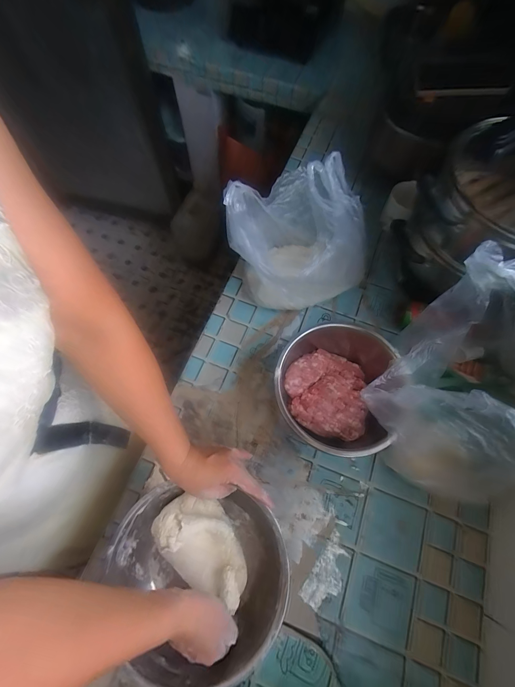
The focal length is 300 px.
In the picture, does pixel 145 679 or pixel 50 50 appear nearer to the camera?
pixel 145 679

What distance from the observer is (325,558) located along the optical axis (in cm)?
47.0

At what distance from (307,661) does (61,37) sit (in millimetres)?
1934

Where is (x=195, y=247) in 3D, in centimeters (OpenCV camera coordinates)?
(-33.8, -52.1, 163.3)

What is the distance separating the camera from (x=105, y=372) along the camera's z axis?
0.33 m

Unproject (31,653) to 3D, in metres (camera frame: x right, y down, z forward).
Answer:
(-0.170, 0.233, 0.227)

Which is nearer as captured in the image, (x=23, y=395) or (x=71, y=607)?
(x=23, y=395)

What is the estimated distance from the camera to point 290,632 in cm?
43.2

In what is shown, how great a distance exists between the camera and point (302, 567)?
18.35 inches

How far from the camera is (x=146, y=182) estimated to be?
1523 millimetres

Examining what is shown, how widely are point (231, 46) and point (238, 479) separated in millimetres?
1444

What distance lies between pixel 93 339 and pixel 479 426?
414 mm

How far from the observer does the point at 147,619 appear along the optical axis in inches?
11.92

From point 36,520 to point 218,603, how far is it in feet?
0.88

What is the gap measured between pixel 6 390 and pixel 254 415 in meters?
0.39

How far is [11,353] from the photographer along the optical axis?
0.20m

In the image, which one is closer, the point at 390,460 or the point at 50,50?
the point at 390,460

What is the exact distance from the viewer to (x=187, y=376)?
570 millimetres

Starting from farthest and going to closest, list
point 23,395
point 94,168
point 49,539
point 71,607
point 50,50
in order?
point 94,168, point 50,50, point 49,539, point 71,607, point 23,395

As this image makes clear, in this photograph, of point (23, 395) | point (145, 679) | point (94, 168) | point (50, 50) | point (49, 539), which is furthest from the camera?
point (94, 168)

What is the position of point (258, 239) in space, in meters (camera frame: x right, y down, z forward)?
(0.001, -0.171, 0.496)

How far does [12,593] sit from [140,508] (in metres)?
0.18

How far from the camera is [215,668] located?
0.36m
